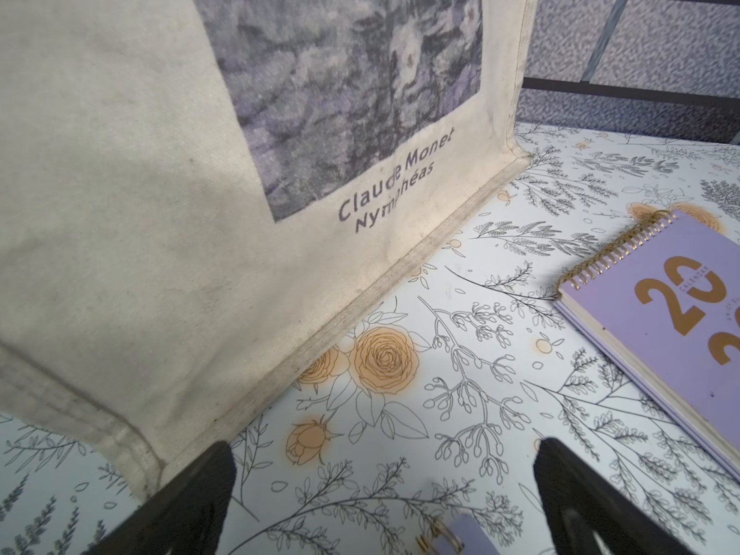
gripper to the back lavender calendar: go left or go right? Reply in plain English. In this image, the back lavender calendar sits on the gripper's right.
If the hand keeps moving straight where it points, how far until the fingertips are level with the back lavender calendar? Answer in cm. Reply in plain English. The forward distance from the fingertips along the gripper's axis to the back lavender calendar is 10.2 centimetres.
